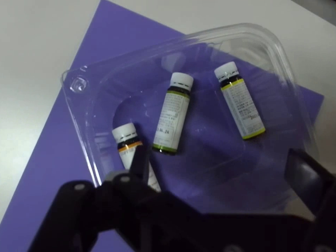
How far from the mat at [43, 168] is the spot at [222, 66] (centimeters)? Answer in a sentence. A straight line from the spot at [222, 66] to the mat at [43, 168] would be 20.1 cm long.
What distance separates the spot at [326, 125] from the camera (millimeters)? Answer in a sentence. The spot at [326, 125] has a depth from the camera of 281 mm.
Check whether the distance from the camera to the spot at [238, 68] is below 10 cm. no
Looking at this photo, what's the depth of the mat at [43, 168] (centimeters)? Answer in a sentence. The mat at [43, 168] sits 25.2 cm from the camera.
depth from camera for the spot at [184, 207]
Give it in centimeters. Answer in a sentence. From the viewpoint of this photo, the spot at [184, 207] is 8.9 cm away.
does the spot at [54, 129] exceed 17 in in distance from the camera no
